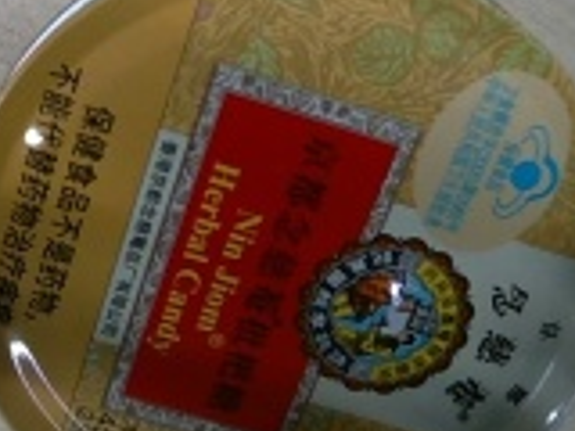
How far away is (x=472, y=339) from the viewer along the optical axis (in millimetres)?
76

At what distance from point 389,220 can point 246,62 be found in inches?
0.75

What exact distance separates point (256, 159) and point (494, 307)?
0.086 ft

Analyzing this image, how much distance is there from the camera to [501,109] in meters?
0.069

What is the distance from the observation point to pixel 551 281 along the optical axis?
0.075m

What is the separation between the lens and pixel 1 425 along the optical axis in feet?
0.377

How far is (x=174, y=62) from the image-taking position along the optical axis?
0.212 ft

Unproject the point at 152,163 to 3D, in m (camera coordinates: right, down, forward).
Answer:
(-0.012, -0.005, 0.067)

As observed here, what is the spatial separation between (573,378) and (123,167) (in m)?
0.047

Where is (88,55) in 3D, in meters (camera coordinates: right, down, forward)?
(-0.017, -0.014, 0.064)

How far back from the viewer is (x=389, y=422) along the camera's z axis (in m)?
0.079

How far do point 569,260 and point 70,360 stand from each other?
47mm

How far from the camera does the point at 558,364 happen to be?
3.09 inches

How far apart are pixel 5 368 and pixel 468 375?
1.72 inches

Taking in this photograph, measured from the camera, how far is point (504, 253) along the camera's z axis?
0.074m

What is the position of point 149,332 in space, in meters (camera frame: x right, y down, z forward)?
(-0.013, 0.011, 0.073)

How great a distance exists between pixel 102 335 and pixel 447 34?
0.135ft

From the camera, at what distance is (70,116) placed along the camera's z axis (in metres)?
0.066
